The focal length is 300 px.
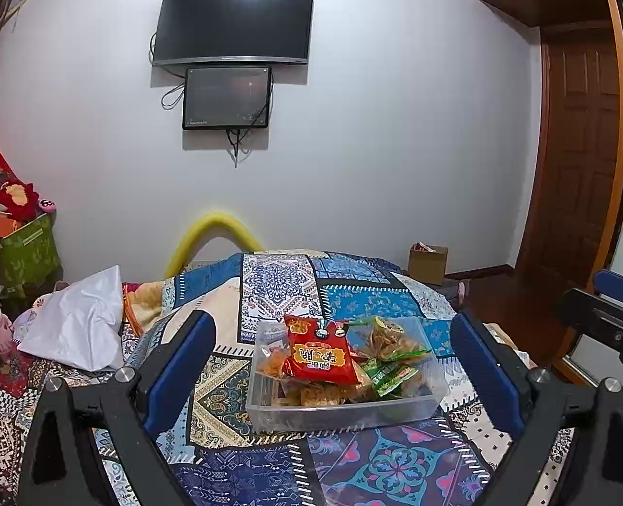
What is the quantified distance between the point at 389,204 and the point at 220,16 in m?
1.301

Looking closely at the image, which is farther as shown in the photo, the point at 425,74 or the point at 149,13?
the point at 425,74

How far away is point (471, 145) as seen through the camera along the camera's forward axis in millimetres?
1536

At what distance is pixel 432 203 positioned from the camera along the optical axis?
5.326 ft

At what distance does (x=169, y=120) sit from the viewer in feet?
3.775

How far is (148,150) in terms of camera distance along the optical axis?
1179 millimetres

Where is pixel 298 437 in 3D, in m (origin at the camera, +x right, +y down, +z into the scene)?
(-0.021, 0.245, 0.336)

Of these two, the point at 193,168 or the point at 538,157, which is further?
the point at 538,157

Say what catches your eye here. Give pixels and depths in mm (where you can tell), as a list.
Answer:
- red packet (319,354): 341 mm
- white bag (78,323)
- patterned bedspread (381,471): 274 mm
- TV (233,23): 968 mm
- wooden door (578,159): 1227 mm
- clear plastic box (333,414)

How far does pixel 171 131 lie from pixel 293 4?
32.07 inches

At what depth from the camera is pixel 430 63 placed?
1.285 metres

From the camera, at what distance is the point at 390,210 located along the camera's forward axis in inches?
62.17

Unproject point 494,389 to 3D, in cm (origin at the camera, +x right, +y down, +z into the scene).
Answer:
(5.7, 4.6, 7.4)

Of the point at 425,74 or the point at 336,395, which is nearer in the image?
the point at 336,395

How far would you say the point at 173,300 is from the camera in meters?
0.698

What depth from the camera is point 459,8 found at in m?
1.156

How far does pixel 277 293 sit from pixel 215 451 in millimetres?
353

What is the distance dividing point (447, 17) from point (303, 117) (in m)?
1.112
